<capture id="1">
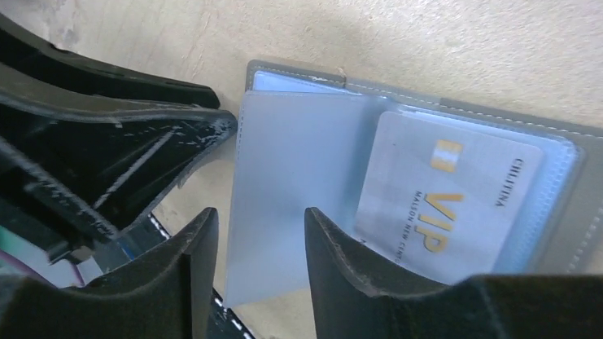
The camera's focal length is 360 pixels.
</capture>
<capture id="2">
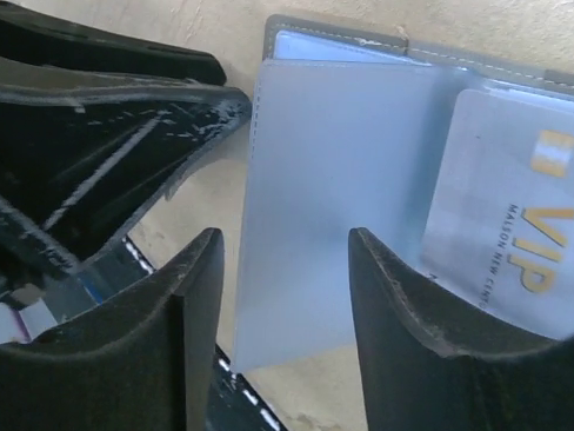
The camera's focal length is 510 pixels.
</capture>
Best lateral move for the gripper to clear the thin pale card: left.
